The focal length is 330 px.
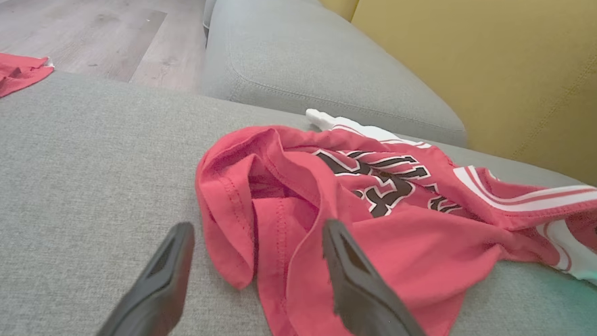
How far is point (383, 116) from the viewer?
0.692 meters

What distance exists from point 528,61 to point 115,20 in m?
1.829

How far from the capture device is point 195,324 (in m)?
0.156

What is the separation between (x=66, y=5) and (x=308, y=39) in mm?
1636

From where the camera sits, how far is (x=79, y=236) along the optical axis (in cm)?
17.3

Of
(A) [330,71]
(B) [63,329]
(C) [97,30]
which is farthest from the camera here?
(C) [97,30]

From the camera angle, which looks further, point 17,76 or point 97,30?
point 97,30

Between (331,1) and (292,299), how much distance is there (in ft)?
6.307

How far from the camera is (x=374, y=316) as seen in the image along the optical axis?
71 mm

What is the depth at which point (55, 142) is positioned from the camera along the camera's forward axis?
0.764 feet

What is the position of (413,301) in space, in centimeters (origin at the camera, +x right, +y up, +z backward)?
(6.7, -7.8, -19.4)

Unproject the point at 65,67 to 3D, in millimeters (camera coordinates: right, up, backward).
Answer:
(-836, 367, -1126)

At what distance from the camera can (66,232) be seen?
6.78 inches

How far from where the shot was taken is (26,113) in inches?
10.07

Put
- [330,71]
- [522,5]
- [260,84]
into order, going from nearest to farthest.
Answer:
[260,84] → [330,71] → [522,5]

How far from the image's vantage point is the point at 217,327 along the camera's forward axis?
15.9cm

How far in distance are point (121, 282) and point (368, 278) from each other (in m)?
0.140

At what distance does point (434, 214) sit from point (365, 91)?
49.2cm

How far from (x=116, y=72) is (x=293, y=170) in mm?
1291

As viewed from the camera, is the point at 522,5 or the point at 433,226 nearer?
the point at 433,226

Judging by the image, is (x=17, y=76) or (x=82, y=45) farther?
(x=82, y=45)

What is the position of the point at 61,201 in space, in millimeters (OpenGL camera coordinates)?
(-149, -20, -189)

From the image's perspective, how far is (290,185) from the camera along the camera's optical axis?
194 millimetres
